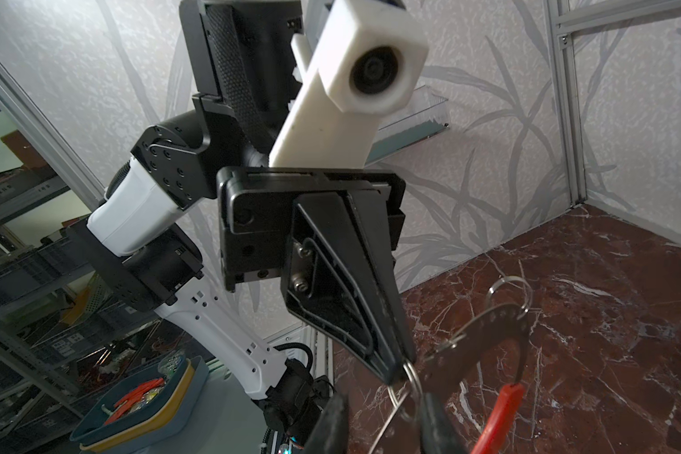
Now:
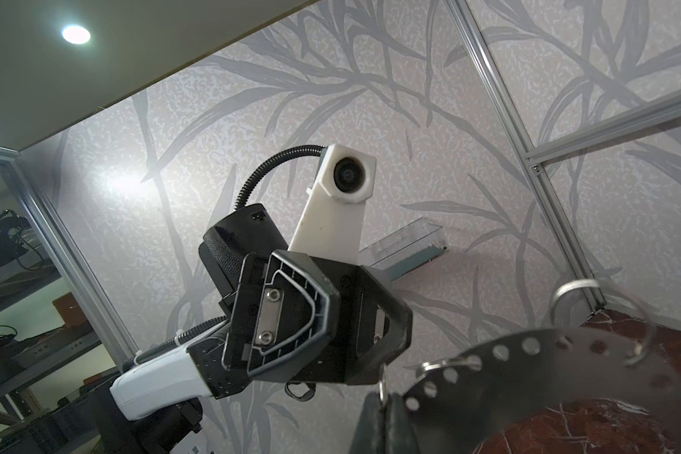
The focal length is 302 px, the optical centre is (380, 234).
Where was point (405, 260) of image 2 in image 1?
[401, 133]
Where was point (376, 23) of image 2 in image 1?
out of view
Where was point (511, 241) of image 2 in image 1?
[514, 125]
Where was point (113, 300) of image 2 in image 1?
[73, 144]
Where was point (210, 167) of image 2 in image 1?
out of view
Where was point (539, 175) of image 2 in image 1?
[565, 49]
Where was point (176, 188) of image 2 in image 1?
[122, 5]
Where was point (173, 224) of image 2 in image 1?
[127, 58]
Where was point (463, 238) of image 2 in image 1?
[464, 116]
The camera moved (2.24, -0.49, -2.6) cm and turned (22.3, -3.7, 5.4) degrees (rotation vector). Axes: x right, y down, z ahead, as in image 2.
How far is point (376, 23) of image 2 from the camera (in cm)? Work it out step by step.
In image 1: out of view, so can't triangulate
Estimated depth ≈ 72.4 cm
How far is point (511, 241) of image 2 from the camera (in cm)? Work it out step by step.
In image 1: (514, 125)
Lens distortion: small, but non-square pixels can throw off triangulation
Estimated depth ≈ 78.0 cm
